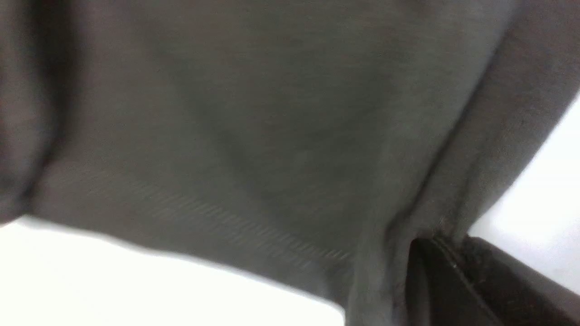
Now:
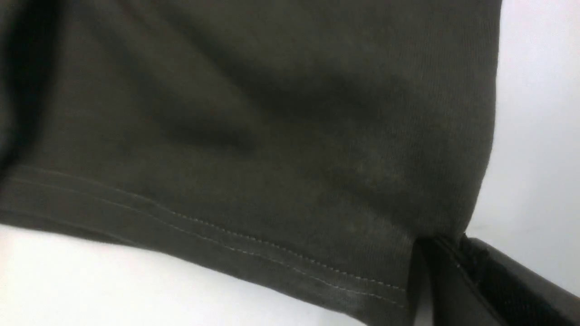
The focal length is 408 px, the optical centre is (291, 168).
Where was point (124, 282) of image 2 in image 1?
[197, 287]
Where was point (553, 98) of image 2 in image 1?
out of view
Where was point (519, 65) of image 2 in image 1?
out of view
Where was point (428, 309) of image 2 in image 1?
on the gripper
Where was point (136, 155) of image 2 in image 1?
[210, 142]
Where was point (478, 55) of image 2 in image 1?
out of view
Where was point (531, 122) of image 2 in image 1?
out of view
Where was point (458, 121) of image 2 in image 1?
out of view
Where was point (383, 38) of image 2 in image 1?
out of view
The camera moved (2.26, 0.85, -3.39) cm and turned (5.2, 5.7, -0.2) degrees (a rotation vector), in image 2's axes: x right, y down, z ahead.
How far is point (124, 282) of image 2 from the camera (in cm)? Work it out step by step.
In image 1: (197, 287)
Lens distortion: small
Without the rotation = (197, 287) rotated by (-5.2, -5.7, 0.2) degrees = (149, 332)
Shift in y = 332 − 282 = 50 px
Pixels from centre = 332 − 168 = 164 px
Depth = (focal length × move down − pixels from centre × move ahead) / shift = (408 × 0.85 − 164 × (-3.39)) / 50 = (346.8 − (-555.96)) / 50 = 902.76 / 50 = 18.1 cm
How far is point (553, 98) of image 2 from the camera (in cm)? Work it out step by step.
In image 1: out of view, so can't triangulate
Estimated depth ≈ 14.7 cm
